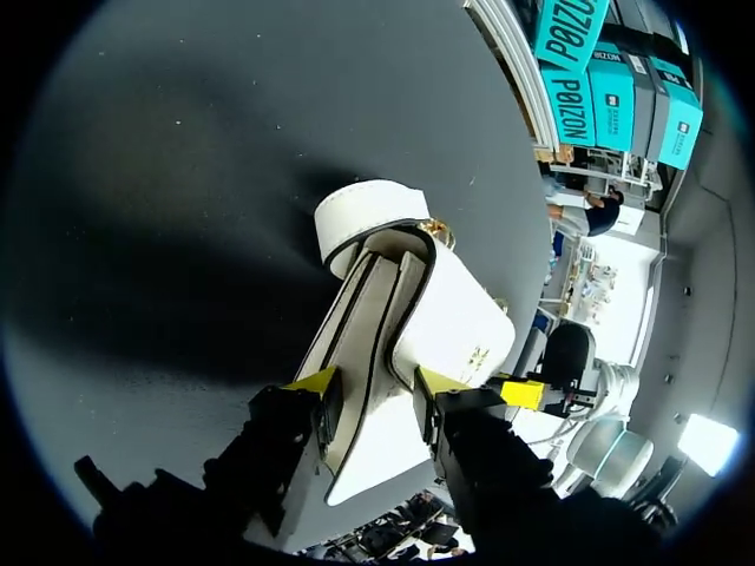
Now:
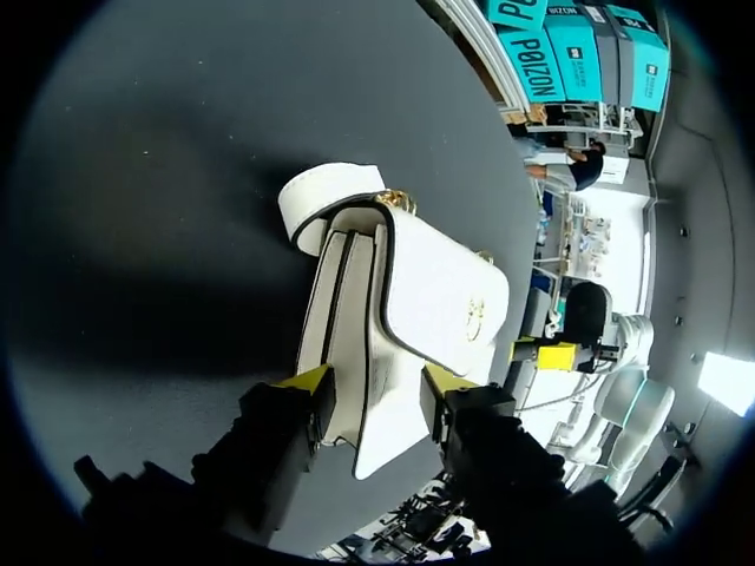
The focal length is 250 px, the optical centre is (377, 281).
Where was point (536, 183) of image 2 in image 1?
[550, 222]
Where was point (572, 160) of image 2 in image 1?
[589, 205]
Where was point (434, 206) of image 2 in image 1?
[461, 238]
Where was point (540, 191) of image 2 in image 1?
[553, 231]
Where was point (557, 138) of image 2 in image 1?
[578, 181]
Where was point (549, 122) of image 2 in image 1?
[573, 163]
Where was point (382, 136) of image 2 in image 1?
[425, 158]
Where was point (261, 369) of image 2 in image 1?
[263, 380]
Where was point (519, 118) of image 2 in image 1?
[547, 156]
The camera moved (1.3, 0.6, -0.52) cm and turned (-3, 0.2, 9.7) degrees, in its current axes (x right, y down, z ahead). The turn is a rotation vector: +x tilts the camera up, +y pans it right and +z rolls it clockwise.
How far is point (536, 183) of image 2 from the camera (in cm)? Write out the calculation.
Match in image 1: (550, 222)
Lens distortion: too large to triangulate
Depth by eye ≈ 324.1 cm
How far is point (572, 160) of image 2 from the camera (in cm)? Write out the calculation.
Match in image 1: (589, 205)
Lens distortion: too large to triangulate
Depth by eye ≈ 251.0 cm
